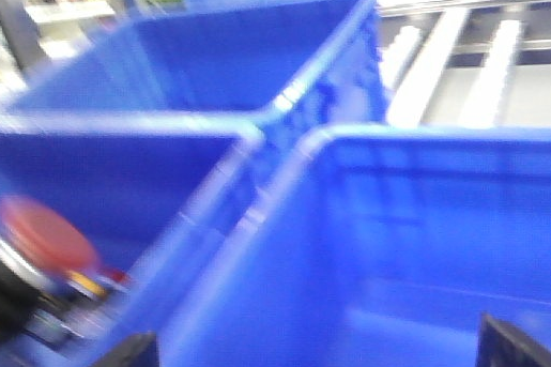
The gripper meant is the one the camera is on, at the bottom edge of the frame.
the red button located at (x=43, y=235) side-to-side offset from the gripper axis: left: 0.112 m
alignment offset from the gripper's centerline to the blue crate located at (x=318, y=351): right: 0.004 m, then down: 0.175 m
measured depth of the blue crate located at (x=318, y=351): 0.422 m
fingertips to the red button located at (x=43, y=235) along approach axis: 0.103 m
